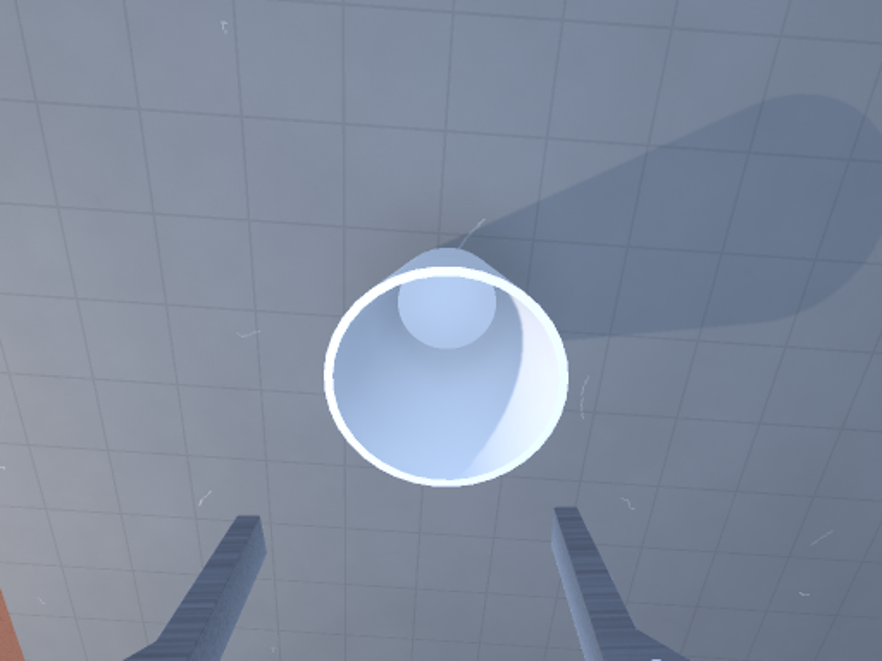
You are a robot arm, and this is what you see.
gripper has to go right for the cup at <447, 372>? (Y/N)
Y
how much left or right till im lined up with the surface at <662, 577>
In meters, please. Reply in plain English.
To line the gripper up with the surface at <662, 577>, it needs to move 0.16 meters right.
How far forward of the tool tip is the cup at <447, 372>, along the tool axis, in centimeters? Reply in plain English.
For the fingertips to be even with the cup at <447, 372>, the arm must advance 12 centimeters.
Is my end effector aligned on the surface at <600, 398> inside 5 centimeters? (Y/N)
N
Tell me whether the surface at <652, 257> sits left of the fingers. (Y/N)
N
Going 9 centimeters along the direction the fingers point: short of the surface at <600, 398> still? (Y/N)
Y
